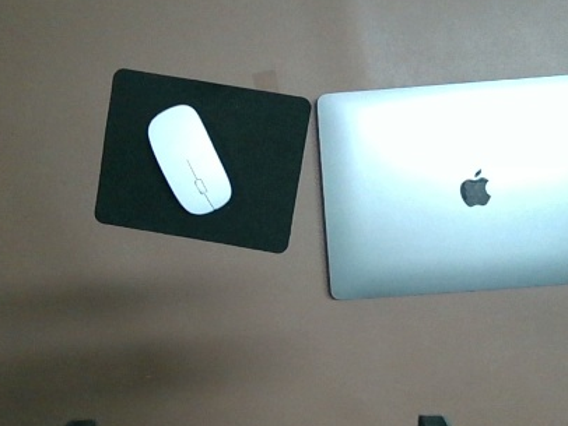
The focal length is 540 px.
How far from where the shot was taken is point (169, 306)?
0.57 meters

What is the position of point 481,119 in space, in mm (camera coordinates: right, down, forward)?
(198, -94, 539)

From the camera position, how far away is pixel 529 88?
536 mm

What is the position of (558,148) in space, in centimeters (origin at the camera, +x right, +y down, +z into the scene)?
(27.6, -6.4, 53.7)

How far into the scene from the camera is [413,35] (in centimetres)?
54.2

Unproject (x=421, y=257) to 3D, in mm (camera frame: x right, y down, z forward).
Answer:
(141, 46, 550)

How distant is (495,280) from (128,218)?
1.265ft

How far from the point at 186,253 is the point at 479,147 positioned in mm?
318

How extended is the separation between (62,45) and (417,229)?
1.344 ft

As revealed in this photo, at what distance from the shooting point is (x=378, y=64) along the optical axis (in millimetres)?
546

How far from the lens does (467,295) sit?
1.825 feet

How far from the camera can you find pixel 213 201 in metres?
0.55

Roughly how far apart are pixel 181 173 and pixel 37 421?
0.32m

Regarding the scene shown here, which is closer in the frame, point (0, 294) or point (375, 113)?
point (375, 113)

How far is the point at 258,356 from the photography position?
0.57m

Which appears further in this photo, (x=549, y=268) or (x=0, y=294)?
(x=0, y=294)

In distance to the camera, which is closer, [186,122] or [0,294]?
[186,122]

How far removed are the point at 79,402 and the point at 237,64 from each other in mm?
399

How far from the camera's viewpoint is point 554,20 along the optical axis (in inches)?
21.02

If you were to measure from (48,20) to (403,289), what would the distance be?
18.00 inches

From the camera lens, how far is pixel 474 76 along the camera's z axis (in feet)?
1.78
